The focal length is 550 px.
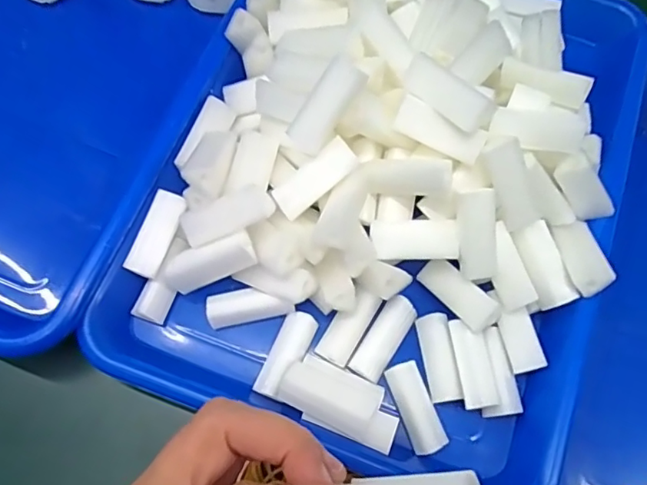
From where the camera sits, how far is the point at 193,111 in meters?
0.31

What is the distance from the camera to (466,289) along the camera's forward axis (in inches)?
11.16

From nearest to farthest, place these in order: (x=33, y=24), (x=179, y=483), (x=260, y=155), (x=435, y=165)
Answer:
(x=179, y=483), (x=435, y=165), (x=260, y=155), (x=33, y=24)

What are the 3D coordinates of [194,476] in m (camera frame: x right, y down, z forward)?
(-0.041, 0.075, 0.174)

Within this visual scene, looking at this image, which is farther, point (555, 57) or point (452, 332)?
point (555, 57)

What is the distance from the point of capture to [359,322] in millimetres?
286

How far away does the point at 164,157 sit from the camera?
29.6 centimetres

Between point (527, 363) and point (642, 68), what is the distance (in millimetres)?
204

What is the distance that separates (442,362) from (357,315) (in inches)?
1.99

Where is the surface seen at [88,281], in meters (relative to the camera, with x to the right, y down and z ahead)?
(-0.116, 0.020, 0.273)

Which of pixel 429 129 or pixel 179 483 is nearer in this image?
pixel 179 483

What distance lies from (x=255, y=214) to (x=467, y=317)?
121mm

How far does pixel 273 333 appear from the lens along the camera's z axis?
0.29 m

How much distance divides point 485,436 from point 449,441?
0.065 feet

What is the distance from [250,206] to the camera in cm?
27.0

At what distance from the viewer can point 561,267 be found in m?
0.28

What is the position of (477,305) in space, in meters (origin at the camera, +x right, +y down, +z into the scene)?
(0.079, 0.032, 0.280)

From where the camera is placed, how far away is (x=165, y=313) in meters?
0.29

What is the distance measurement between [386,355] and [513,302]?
0.236ft

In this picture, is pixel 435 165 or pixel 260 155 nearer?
pixel 435 165

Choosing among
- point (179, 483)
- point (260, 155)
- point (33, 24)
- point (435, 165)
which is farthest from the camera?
point (33, 24)

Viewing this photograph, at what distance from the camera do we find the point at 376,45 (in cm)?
29.4

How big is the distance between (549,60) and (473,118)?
0.309ft
